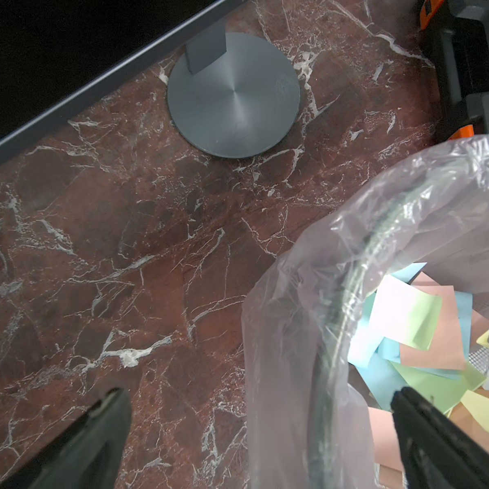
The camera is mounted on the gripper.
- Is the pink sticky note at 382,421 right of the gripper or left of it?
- I'd say right.
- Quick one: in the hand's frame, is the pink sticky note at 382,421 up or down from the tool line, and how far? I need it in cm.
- It's 15.2cm down in the gripper's frame.
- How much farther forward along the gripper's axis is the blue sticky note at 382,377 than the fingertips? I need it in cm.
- Estimated 12.1cm.
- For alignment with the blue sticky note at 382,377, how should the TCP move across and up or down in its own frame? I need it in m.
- Move the gripper 0.119m to the right and 0.144m down.
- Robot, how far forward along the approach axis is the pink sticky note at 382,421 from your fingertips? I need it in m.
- Around 0.086m to go.
